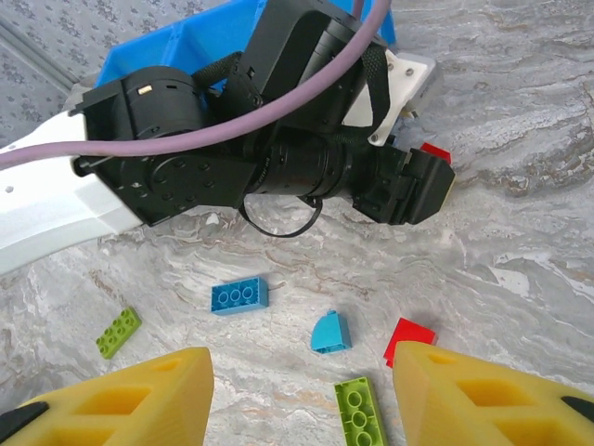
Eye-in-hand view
Would you say the blue brick near (239, 295) is wider than 56 mm? Write 1 for yes and 0 for no.
0

Longest visible extent of the blue brick near (239, 295)? Tell me briefly.
I'd say 68 mm.

Between the green brick near (360, 413) and the red brick near (409, 333), how far is it? Tell me briefly.
Estimated: 82 mm.

How far does the camera sit from the red brick near (409, 333)? Tell me briefly.
Roughly 309 mm from the viewpoint.

